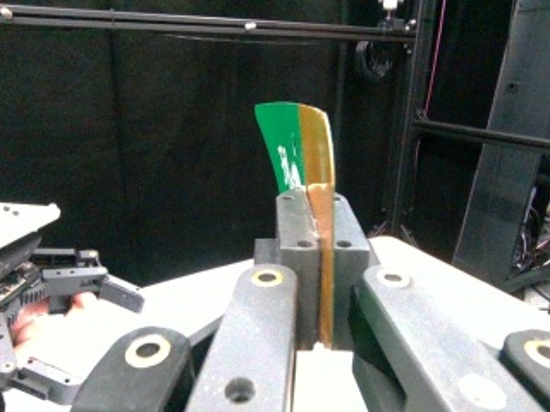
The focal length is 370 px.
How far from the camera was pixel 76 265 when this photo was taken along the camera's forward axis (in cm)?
31.6

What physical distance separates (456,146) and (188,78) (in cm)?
96.3

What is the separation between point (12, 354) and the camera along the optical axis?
23.4cm

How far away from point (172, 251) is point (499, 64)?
48.19 inches

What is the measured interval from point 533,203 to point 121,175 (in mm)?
1653

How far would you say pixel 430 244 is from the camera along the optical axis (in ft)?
5.049

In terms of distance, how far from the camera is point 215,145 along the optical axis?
3.910 feet

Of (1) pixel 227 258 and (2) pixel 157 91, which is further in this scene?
(1) pixel 227 258

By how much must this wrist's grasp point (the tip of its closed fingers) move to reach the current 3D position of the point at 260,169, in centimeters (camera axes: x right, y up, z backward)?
(-6.0, 13.4, -118.3)

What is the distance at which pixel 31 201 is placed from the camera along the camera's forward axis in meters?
1.005

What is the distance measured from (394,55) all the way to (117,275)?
4.004 feet

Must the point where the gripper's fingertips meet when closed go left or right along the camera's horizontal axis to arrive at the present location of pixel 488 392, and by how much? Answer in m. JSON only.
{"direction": "right", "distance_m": 0.018}

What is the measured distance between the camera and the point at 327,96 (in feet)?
4.355

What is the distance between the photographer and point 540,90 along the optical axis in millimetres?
1263

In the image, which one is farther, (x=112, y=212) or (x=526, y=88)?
(x=526, y=88)

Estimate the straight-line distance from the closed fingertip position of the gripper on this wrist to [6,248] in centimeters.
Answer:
23.7

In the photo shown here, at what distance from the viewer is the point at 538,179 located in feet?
5.165

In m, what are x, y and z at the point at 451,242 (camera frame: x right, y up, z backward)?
(0.693, -0.145, -1.464)

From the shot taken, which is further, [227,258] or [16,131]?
[227,258]

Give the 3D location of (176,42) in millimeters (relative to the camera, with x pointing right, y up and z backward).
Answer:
(-275, 457, -1037)

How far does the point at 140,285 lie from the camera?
1.218 m

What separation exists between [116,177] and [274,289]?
1.121 meters

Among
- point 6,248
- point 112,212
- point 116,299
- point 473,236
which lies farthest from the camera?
point 473,236

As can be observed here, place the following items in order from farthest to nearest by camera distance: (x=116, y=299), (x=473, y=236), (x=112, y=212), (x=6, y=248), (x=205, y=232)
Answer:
1. (x=473, y=236)
2. (x=205, y=232)
3. (x=112, y=212)
4. (x=116, y=299)
5. (x=6, y=248)

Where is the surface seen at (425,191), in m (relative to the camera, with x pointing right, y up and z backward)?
(0.604, 0.059, -1.498)

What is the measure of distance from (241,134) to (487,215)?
102.1cm

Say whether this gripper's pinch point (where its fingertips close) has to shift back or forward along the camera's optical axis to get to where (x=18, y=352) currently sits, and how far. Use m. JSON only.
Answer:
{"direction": "forward", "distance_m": 0.137}
